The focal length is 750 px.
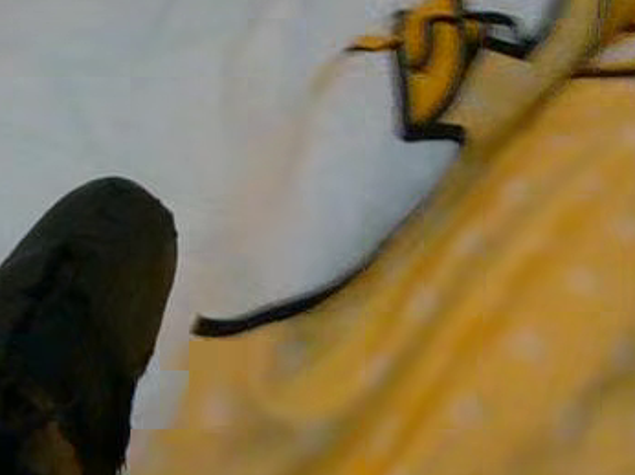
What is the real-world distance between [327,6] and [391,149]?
15.3 cm

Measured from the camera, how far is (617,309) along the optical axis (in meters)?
0.239

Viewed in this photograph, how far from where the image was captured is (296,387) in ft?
0.765

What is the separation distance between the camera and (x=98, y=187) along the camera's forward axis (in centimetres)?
10.0

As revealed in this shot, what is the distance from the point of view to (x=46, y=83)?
33.5 centimetres

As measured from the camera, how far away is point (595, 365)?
23.1 cm

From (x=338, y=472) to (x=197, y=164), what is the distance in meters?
0.137

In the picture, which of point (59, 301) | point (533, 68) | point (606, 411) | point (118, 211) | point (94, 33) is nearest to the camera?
point (59, 301)

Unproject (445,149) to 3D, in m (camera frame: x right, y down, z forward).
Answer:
(0.043, -0.030, 0.251)

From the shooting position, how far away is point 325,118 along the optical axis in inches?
10.42

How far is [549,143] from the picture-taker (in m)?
0.272

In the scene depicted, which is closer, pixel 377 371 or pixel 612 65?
pixel 377 371

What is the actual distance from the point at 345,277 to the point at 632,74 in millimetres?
155

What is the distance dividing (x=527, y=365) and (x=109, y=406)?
175mm

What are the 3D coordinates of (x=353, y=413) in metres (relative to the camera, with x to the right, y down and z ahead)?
(0.011, 0.052, 0.230)

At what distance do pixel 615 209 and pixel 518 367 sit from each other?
0.071m

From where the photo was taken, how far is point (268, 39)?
1.164 ft

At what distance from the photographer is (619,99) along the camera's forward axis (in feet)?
0.946

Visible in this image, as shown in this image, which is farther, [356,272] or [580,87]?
[580,87]

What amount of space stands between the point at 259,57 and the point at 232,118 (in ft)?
0.143

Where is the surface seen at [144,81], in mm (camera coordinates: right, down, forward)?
(-79, -71, 336)

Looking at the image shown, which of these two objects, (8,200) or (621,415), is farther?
(8,200)

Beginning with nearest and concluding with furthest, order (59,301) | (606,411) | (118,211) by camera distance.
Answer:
(59,301)
(118,211)
(606,411)
